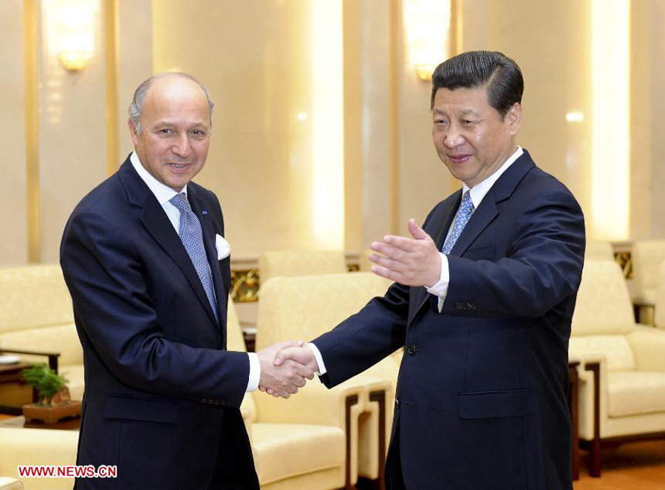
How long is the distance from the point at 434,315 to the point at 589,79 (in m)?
7.31

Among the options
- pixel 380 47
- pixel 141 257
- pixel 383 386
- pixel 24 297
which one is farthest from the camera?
pixel 380 47

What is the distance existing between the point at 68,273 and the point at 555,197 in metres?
1.20

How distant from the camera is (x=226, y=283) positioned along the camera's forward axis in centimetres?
256

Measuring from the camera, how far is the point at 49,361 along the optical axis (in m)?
5.21

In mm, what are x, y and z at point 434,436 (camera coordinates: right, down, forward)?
(257, 480, 2273)

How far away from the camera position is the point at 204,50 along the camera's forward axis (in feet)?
24.4

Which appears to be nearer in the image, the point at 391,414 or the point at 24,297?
the point at 391,414

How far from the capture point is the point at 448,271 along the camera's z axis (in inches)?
79.3

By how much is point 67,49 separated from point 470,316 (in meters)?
5.10

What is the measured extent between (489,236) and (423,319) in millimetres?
274

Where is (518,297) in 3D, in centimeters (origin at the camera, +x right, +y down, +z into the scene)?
(41, 12, 201)

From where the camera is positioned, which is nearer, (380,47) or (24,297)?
(24,297)

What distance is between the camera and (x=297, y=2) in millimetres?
7875

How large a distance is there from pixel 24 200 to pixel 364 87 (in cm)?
295

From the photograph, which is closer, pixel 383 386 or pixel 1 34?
pixel 383 386

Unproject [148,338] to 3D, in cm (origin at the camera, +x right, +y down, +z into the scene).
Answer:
(-44, 23, 219)

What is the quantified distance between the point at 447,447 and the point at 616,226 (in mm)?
7267

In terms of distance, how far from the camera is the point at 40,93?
6398 mm

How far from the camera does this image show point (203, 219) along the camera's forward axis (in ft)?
8.21

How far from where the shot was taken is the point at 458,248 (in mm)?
2305

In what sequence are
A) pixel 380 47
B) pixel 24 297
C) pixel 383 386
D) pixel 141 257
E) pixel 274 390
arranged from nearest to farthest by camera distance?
1. pixel 141 257
2. pixel 274 390
3. pixel 383 386
4. pixel 24 297
5. pixel 380 47

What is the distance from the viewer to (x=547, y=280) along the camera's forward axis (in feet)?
6.68
